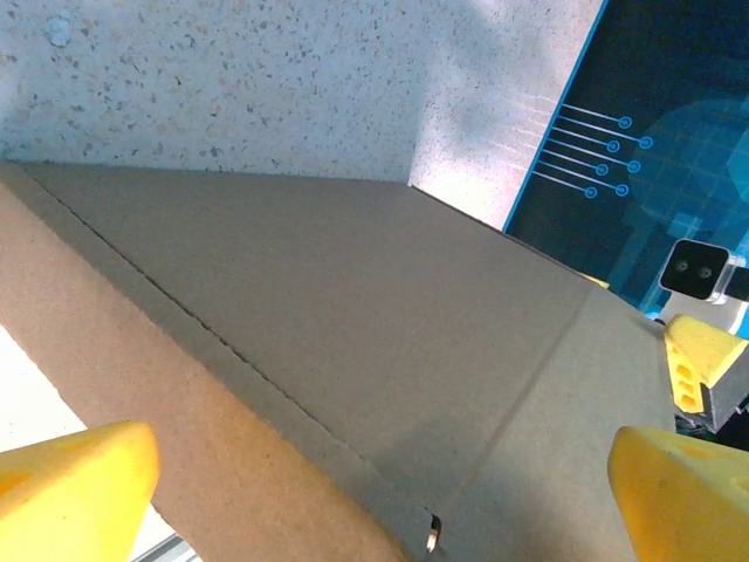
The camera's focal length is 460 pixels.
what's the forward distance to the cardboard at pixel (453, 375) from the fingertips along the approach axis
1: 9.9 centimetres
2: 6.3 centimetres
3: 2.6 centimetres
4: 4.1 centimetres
4
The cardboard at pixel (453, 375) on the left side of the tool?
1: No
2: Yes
1
